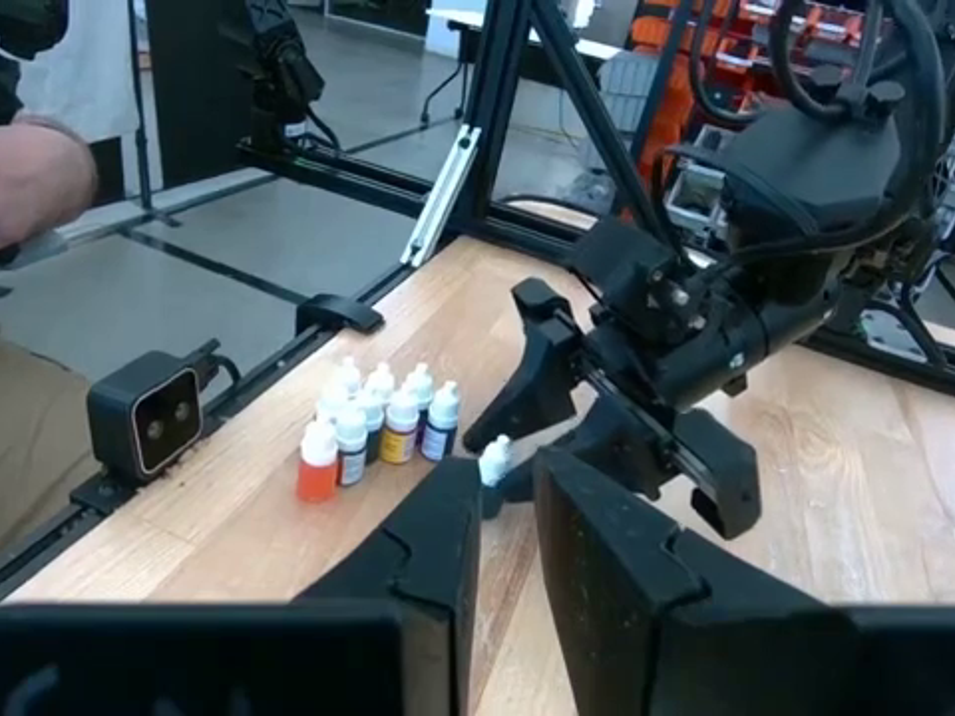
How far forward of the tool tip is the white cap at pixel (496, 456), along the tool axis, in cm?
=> Looks like 18.5 cm.
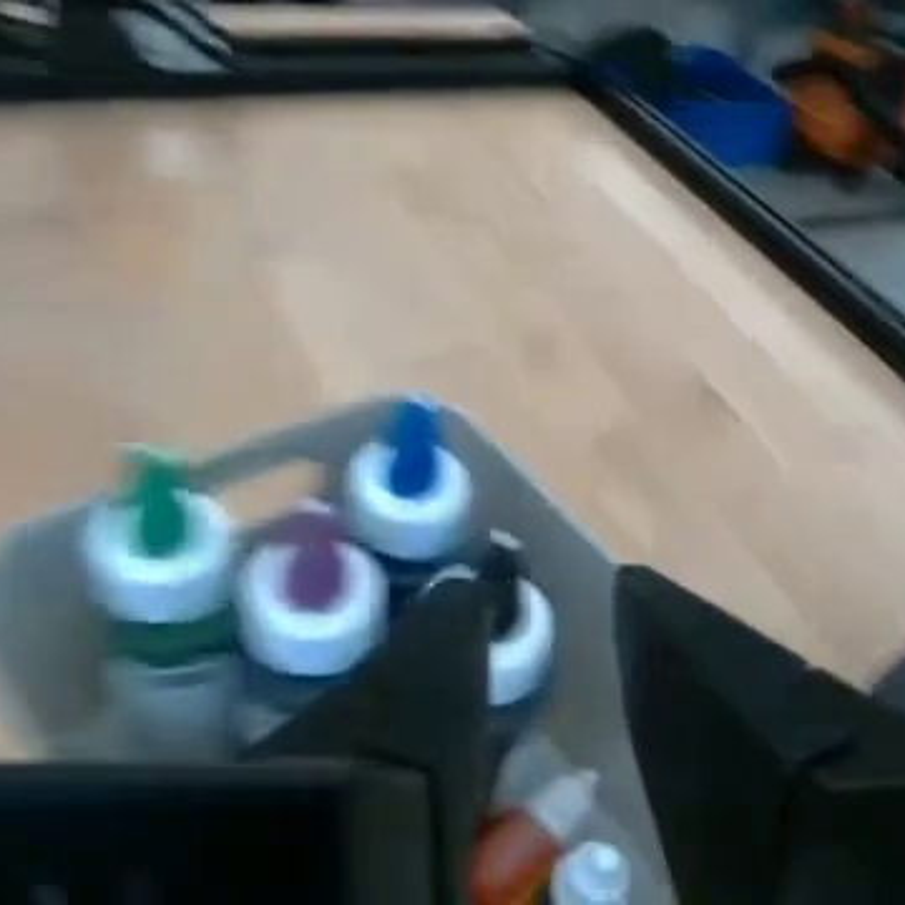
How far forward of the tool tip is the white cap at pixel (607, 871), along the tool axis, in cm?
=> Looks like 7.4 cm.
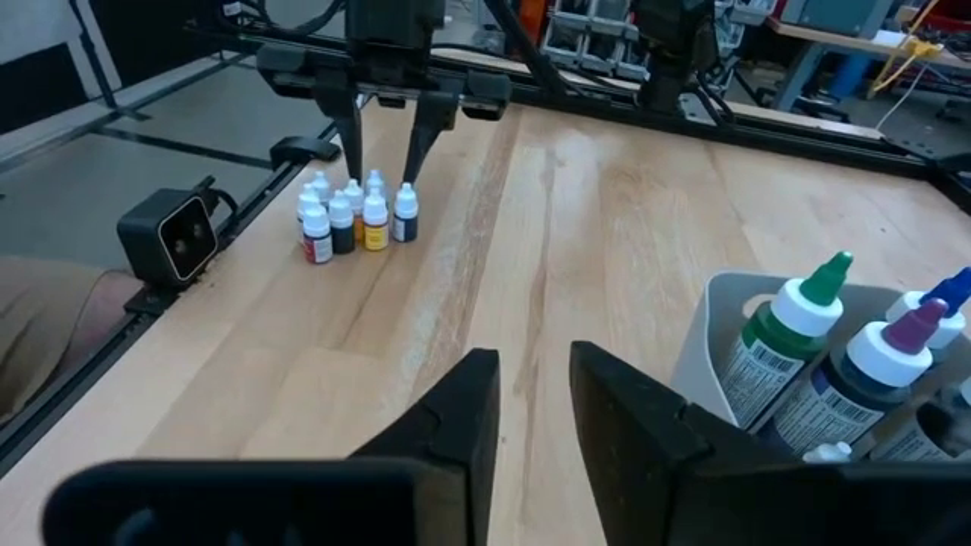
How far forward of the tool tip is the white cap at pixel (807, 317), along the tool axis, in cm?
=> Looks like 11.1 cm.
